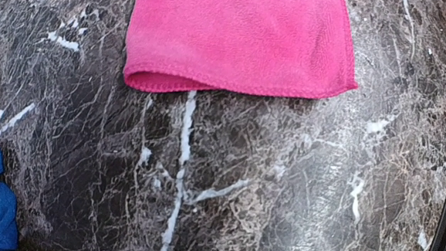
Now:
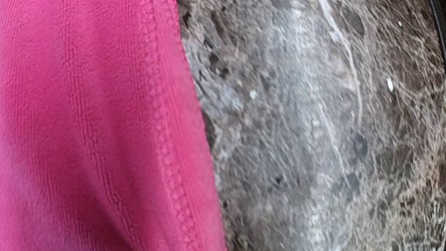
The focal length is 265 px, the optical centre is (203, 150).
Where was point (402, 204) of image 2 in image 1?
[429, 114]
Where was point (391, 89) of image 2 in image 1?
[430, 54]
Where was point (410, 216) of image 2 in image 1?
[433, 126]
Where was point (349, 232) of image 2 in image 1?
[399, 110]
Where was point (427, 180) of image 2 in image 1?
[444, 112]
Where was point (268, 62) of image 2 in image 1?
[374, 10]
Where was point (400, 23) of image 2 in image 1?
[441, 29]
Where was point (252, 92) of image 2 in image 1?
[365, 18]
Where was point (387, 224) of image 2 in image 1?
[420, 120]
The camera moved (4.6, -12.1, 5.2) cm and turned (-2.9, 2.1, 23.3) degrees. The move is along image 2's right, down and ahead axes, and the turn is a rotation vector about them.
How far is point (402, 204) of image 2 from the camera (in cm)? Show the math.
In image 1: (429, 114)
Lens distortion: too large to triangulate
Depth by eye ≈ 9.5 cm
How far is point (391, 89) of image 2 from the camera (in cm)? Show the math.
In image 1: (430, 54)
Lens distortion: too large to triangulate
Depth by eye ≈ 9.4 cm
